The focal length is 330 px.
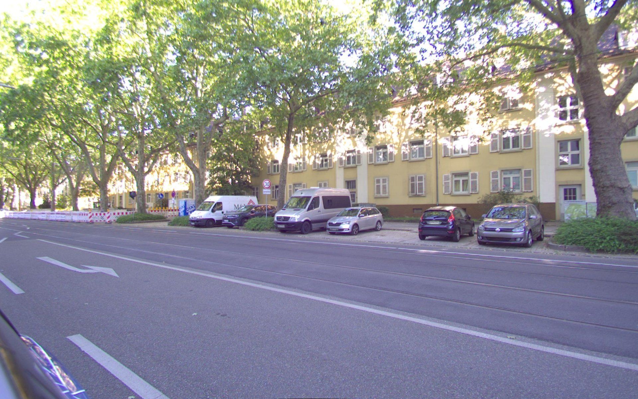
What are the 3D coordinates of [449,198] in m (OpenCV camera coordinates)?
(10.78, 0.01, 26.45)

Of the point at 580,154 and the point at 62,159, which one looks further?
the point at 62,159

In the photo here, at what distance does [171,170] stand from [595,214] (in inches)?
2051

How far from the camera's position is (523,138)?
23.3 metres

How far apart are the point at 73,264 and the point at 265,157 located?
31641mm

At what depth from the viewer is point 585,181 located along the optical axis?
21.0 meters

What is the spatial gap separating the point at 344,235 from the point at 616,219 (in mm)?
10975

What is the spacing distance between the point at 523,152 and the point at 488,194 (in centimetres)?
362

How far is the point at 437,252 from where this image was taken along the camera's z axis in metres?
10.3

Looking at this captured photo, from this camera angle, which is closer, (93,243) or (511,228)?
(511,228)

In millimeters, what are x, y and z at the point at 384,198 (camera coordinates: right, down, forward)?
(6414, -48, 29947)

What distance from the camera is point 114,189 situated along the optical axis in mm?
66330

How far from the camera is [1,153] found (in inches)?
2000

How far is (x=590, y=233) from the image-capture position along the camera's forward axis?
1100cm

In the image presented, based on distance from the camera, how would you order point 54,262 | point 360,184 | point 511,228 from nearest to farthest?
point 54,262 → point 511,228 → point 360,184

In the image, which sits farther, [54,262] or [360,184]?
[360,184]

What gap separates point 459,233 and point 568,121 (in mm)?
14499

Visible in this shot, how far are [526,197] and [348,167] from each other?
49.4ft

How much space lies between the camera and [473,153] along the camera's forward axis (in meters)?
25.4

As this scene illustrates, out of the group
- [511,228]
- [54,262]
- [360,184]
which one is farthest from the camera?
[360,184]

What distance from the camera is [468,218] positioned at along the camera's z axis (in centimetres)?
1536

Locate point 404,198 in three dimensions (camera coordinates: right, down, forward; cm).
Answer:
(785, 4, 2883)

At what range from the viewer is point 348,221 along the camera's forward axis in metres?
17.4
